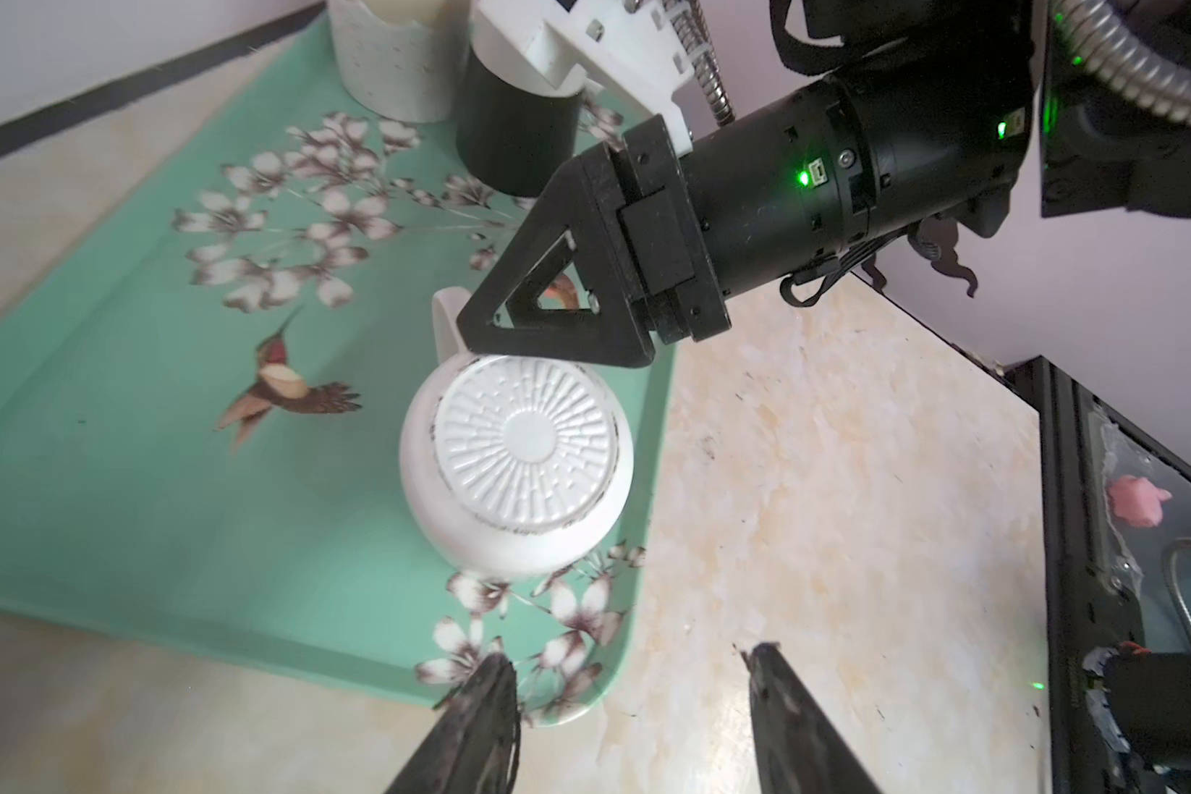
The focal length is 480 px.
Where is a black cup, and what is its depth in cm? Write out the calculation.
Pixel: (519, 119)
Endpoints: (487, 184), (525, 91)
Span in pixels = √((525 − 487)² + (184 − 91)²) = 100 px
Physical span ≈ 6.6 cm
Depth = focal length × physical span ÷ span in pixels = 480 × 6.6 ÷ 100 = 31.7 cm
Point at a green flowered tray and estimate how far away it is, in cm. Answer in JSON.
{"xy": [112, 481], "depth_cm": 21.1}
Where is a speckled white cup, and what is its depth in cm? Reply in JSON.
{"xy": [398, 59], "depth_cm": 31.5}
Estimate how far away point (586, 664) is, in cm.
24.5
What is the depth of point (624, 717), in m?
0.244
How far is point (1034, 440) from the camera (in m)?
0.459
